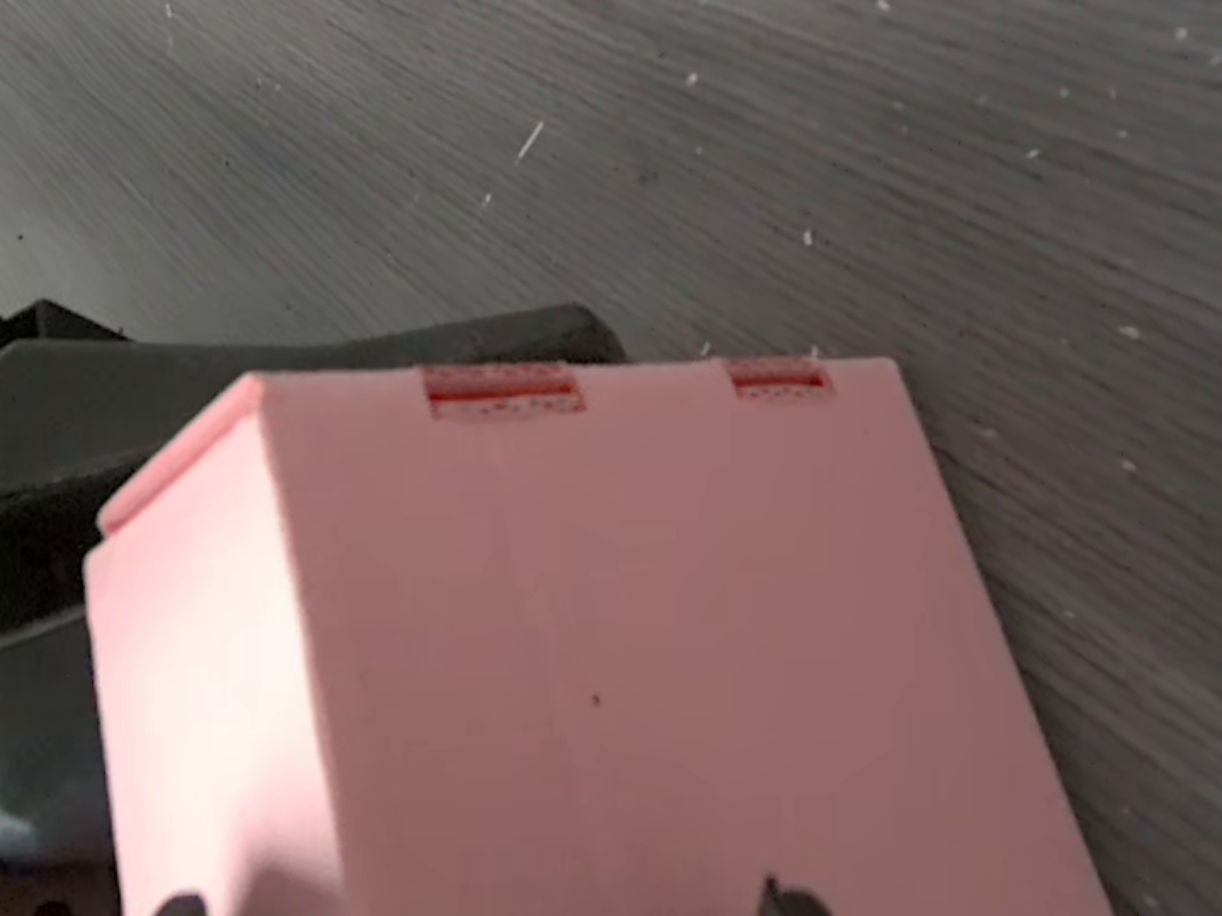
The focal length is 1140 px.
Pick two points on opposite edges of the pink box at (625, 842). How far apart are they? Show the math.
Physical size ≈ 10.8 cm
Opposite edges: (119, 855), (1076, 832)
Size in pixels = √((1076 - 119)² + (855 - 832)²) = 957 px
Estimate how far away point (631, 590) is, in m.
0.112
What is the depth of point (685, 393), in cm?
12.8
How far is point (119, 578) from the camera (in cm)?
11.7
